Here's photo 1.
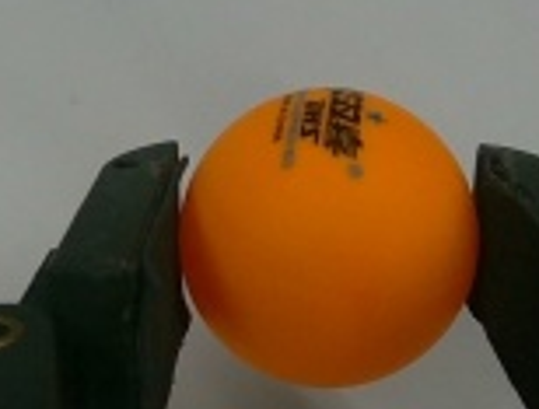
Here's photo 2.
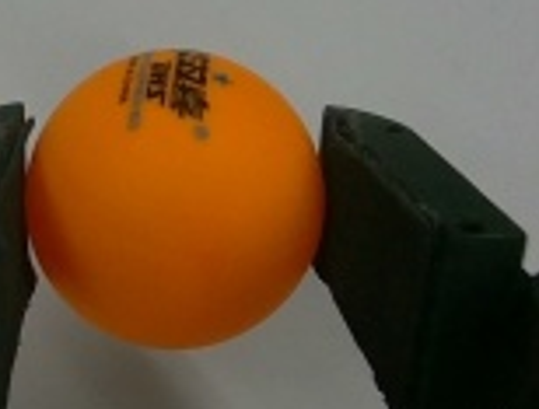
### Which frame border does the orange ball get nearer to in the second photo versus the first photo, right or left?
Left.

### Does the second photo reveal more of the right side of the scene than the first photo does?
Yes.

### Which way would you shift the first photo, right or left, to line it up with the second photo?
Left.

